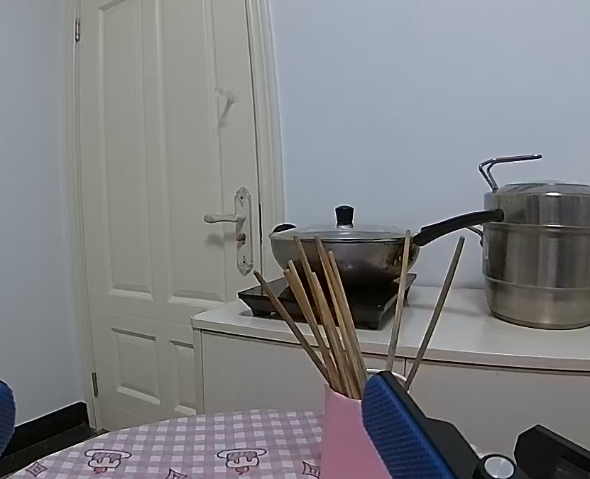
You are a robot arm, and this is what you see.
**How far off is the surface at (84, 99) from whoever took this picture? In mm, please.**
1574 mm.

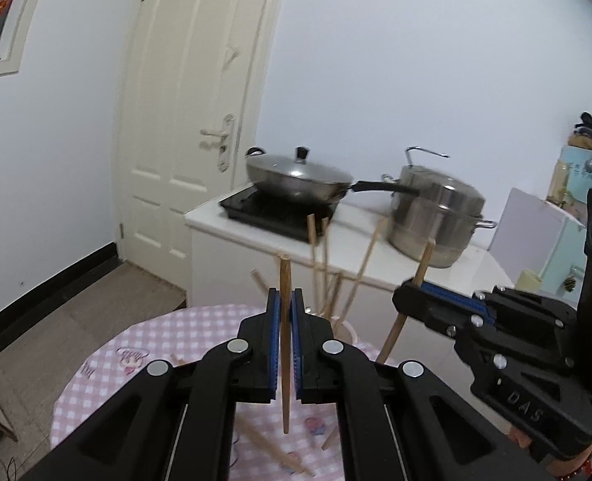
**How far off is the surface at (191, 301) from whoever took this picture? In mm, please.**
738 mm.

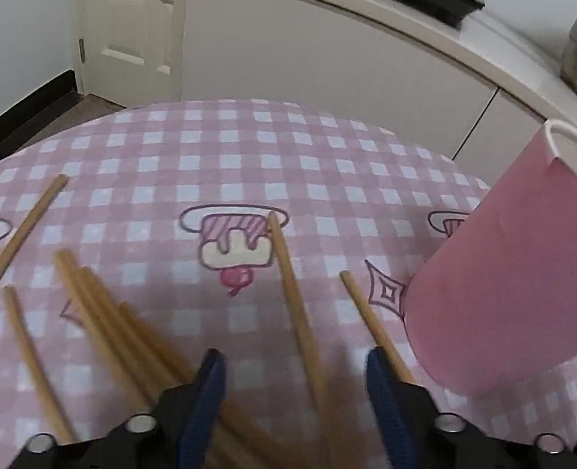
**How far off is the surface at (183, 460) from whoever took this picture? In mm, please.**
69 mm.

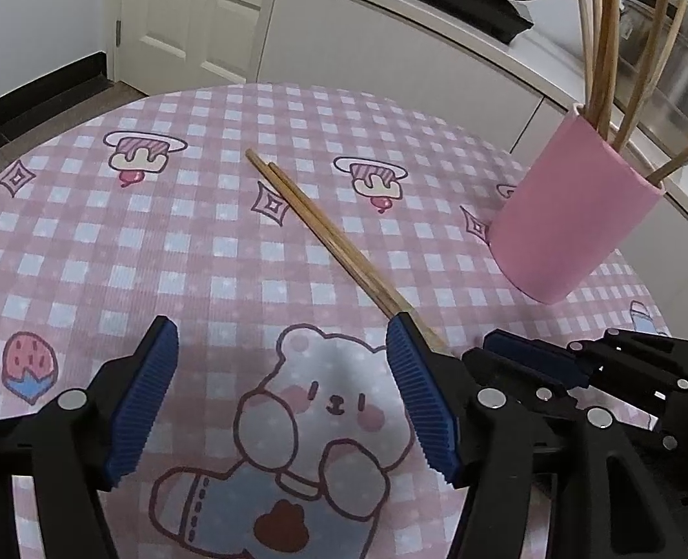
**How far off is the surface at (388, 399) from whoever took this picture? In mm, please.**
175 mm.

